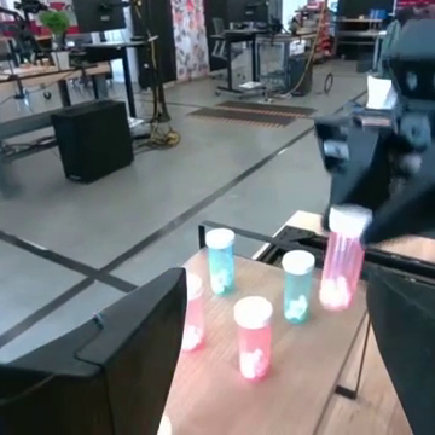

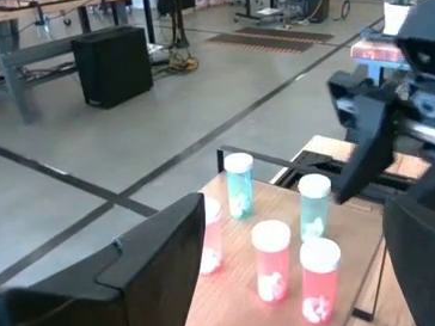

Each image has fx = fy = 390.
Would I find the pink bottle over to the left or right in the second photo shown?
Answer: Right.
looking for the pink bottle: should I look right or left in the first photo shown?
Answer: Right.
